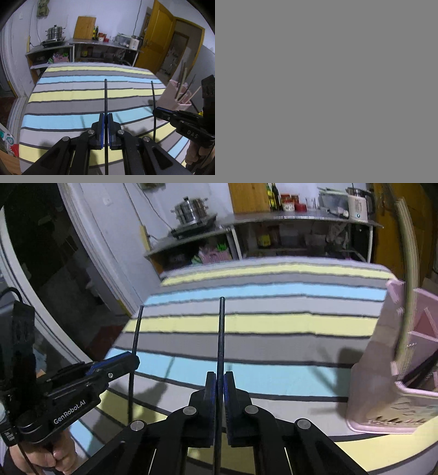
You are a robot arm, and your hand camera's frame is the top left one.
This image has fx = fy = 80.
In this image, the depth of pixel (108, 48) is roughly 135cm.
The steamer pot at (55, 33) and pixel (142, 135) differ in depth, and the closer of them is pixel (142, 135).
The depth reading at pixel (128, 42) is 121cm.
